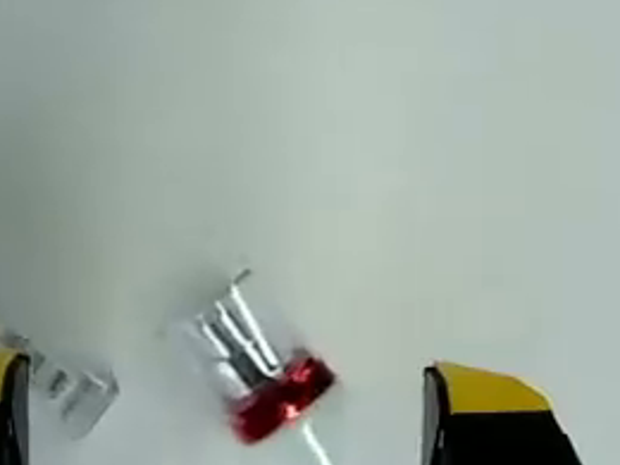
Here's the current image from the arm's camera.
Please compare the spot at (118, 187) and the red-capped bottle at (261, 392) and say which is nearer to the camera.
The red-capped bottle at (261, 392)

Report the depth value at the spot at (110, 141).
18.4 cm

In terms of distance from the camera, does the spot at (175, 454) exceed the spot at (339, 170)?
No

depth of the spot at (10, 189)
16.9 cm

